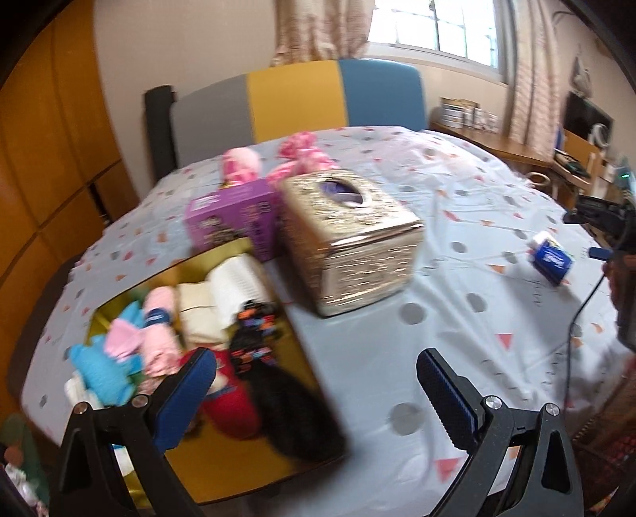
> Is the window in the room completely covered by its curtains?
No, the curtains are open and daylight shows through the window panes.
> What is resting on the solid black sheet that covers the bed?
The bed's sheet isn't solid black; it is pale with a pattern of small dots and triangles, and it holds a box of rolled cloth items among other things.
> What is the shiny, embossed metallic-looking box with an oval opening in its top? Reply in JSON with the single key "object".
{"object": "tissue box cover"}
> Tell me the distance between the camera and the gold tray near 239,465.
160 millimetres
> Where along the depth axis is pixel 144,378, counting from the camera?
222 millimetres
